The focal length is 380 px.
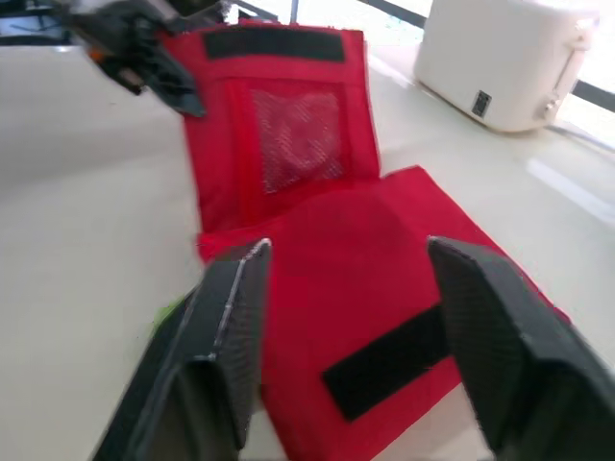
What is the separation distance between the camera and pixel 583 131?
51.4 centimetres

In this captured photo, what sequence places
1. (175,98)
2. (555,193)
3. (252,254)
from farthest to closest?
(555,193) > (175,98) > (252,254)

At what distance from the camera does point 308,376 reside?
178mm

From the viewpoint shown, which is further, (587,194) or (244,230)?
(587,194)

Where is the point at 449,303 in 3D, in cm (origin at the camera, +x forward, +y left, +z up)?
(8.8, -3.4, -1.8)

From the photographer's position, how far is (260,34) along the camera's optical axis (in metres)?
0.306

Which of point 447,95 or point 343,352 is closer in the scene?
point 343,352

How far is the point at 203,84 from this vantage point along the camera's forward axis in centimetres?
28.7

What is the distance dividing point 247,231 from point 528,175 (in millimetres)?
354

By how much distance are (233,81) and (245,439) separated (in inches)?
10.79

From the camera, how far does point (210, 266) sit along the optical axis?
0.075 metres

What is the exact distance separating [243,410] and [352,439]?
0.119 m

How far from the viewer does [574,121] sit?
1.741ft

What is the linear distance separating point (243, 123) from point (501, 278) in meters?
0.254

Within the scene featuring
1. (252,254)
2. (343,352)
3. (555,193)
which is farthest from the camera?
(555,193)

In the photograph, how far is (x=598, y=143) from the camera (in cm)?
49.8

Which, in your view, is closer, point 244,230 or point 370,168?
point 244,230

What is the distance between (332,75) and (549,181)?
28.4 cm

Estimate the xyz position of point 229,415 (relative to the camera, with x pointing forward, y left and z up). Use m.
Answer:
(0.065, 0.014, -0.033)

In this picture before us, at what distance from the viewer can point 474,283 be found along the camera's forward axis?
0.073 meters

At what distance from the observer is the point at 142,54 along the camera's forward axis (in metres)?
0.283

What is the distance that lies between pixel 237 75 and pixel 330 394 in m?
0.242

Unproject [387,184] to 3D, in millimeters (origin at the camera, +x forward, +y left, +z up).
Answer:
(272, -59, 31)
